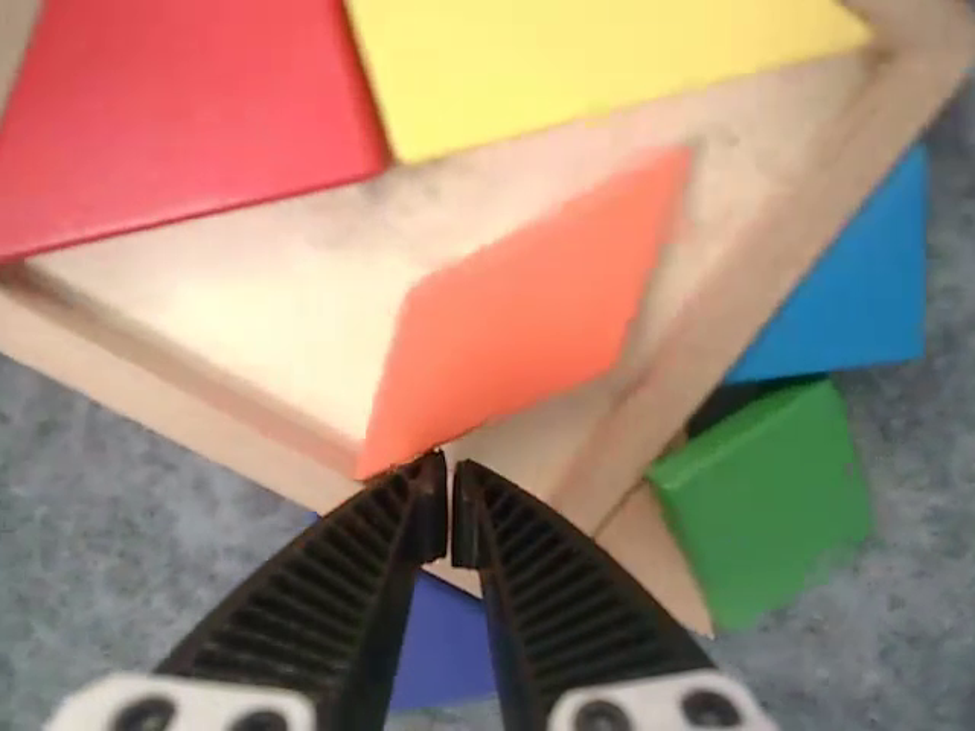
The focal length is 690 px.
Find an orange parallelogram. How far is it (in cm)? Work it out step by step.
Position in the image: (526, 312)
Opposite edges: (487, 247), (563, 388)
Apparent size = sqrt((563 - 487)^2 + (388 - 247)^2) = 160 px
Real size: about 2.7 cm
Depth = focal length * real size / apparent size = 690 * 2.7 / 160 = 11.6 cm
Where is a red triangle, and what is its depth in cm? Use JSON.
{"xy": [185, 107], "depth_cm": 10.0}
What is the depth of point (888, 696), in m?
0.156
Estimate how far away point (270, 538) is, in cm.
14.4
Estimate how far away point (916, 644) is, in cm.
15.1
